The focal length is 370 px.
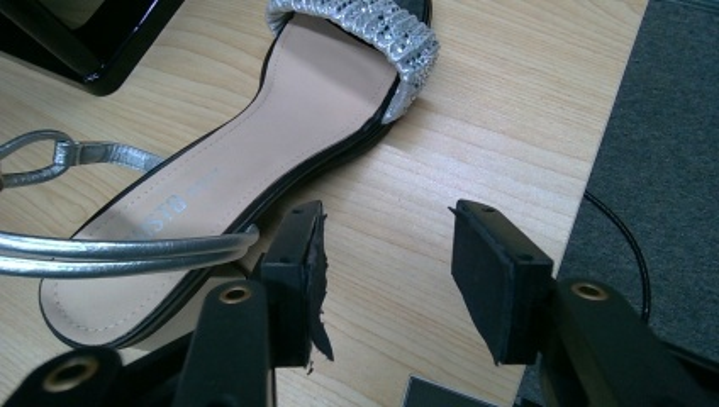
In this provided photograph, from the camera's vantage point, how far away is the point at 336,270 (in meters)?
0.18

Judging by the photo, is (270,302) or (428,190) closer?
(270,302)

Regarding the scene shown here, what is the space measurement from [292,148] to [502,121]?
0.353 feet

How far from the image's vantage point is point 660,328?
2.259ft

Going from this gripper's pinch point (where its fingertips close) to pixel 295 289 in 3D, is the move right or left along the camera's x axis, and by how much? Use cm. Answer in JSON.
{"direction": "left", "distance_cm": 2.1}

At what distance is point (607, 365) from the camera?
5.2cm

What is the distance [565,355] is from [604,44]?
7.69 inches

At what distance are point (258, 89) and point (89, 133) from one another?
0.11m

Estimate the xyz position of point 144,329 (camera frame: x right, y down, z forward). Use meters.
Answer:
(-0.075, 0.045, 0.129)

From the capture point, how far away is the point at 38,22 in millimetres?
188

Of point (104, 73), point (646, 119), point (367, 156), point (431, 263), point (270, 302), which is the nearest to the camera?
point (270, 302)

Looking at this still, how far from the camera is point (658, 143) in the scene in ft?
2.62

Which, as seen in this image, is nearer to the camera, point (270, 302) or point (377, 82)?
point (270, 302)

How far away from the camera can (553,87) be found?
192 mm

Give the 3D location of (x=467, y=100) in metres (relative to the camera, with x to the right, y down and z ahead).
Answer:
(0.058, -0.054, 0.195)

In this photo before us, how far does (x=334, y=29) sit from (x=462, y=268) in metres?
0.16

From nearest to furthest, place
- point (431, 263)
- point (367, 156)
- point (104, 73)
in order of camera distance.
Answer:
1. point (431, 263)
2. point (367, 156)
3. point (104, 73)

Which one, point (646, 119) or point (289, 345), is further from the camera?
point (646, 119)

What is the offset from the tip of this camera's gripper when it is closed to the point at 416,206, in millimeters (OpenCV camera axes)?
(19, -5, 68)

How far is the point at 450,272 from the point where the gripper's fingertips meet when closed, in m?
0.07

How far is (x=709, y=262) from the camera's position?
27.95 inches

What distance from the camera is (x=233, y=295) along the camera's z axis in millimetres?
71

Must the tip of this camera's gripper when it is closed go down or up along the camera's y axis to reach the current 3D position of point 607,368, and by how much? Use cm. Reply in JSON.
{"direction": "down", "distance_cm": 1.7}

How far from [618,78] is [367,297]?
170mm

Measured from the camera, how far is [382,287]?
171 mm

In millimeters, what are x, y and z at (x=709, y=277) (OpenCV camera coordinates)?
(672, 142, 702)

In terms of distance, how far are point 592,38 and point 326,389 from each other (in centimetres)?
22.4
